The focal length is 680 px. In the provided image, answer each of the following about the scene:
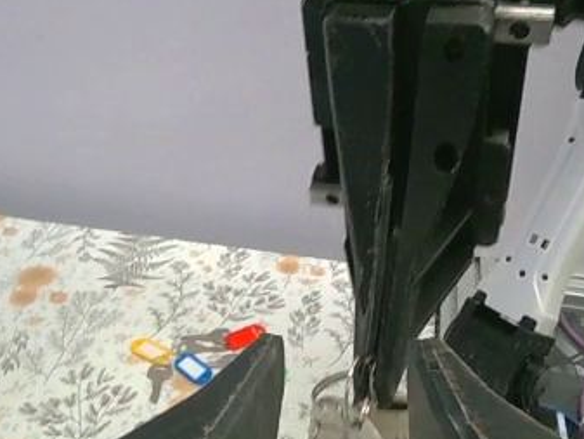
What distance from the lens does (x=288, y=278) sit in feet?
2.751

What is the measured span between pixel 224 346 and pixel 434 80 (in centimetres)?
56.8

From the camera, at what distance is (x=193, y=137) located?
0.891m

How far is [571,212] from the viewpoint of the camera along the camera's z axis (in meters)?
0.522

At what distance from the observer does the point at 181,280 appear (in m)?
0.834

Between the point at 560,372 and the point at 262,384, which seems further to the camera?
the point at 560,372

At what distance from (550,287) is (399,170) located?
0.355 meters

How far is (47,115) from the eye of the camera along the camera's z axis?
3.024 ft

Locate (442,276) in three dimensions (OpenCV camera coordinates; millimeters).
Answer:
(56, 21, 245)

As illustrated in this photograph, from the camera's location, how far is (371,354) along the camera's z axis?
21.2 cm

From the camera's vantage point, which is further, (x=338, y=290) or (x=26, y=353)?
(x=338, y=290)

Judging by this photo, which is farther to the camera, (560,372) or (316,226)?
(316,226)

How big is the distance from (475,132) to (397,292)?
6.1 centimetres

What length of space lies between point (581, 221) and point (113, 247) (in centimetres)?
59.3

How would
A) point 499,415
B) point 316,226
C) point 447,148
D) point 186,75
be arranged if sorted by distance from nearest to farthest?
point 499,415, point 447,148, point 186,75, point 316,226

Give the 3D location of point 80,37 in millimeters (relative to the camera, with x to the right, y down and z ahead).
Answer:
(-254, -219, 859)

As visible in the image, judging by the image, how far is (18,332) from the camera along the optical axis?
29.33 inches

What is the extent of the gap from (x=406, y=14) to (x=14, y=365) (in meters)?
0.621

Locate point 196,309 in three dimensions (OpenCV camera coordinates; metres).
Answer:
(-0.108, 0.104, 0.782)

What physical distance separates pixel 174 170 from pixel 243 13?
234 mm

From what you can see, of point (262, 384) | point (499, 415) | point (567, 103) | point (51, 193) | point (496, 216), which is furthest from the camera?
point (51, 193)

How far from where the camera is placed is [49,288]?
2.663 feet

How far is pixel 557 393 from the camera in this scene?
685 millimetres
